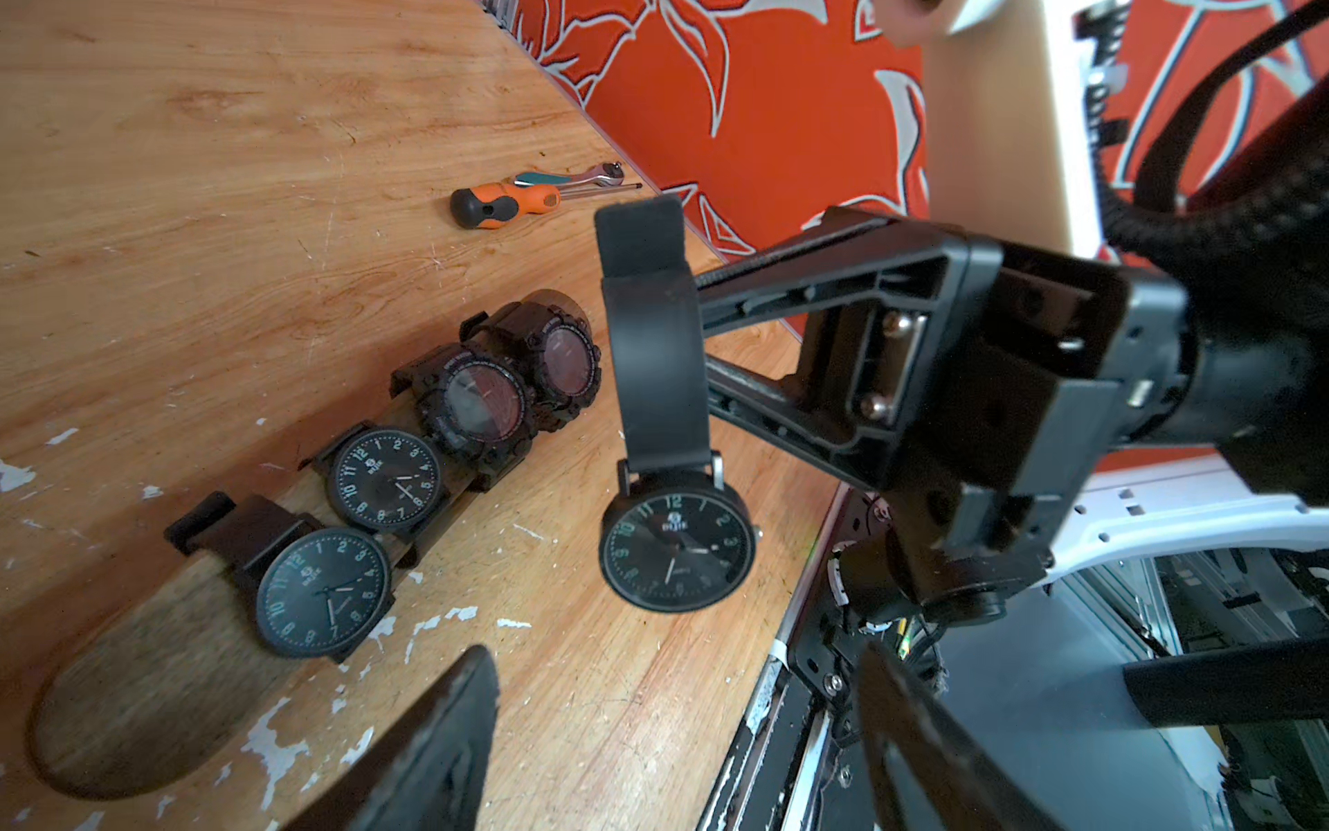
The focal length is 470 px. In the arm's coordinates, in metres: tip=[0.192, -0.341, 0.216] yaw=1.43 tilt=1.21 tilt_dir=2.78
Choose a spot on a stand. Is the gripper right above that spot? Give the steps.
Stand: at (144, 706)
Spot straight below the gripper: (479, 748)
Error right in the image ≈ -0.109 m
Error up in the image ≈ 0.001 m
Image right, in the arm's axes = (cos(yaw), sin(yaw)) = (cos(1.43), sin(1.43)) = (0.140, 0.990)
Image up, in the arm's axes = (-sin(yaw), cos(yaw)) = (-0.990, 0.140)
Move = error right × image right + error up × image up = -0.109 × (0.140, 0.990) + 0.001 × (-0.990, 0.140) = (-0.016, -0.108) m
New position = tip + move = (0.192, -0.341) + (-0.016, -0.108) = (0.176, -0.449) m
Length of the move = √((-0.016)² + (-0.108)²) = 0.109 m
Lined up (within 0.02 m)? 0.109 ≥ 0.02, so no
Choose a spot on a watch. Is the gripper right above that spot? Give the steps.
Watch: at (675, 550)
Spot straight below the gripper: (479, 748)
Error right in the image ≈ 0.005 m
Error up in the image ≈ 0.025 m
Image right, in the arm's axes = (cos(yaw), sin(yaw)) = (cos(1.43), sin(1.43)) = (0.140, 0.990)
Image up, in the arm's axes = (-sin(yaw), cos(yaw)) = (-0.990, 0.140)
Move = error right × image right + error up × image up = 0.005 × (0.140, 0.990) + 0.025 × (-0.990, 0.140) = (-0.024, 0.008) m
New position = tip + move = (0.192, -0.341) + (-0.024, 0.008) = (0.168, -0.333) m
Length of the move = √((-0.024)² + 0.008²) = 0.025 m
Lined up (within 0.02 m)? 0.025 ≥ 0.02, so no
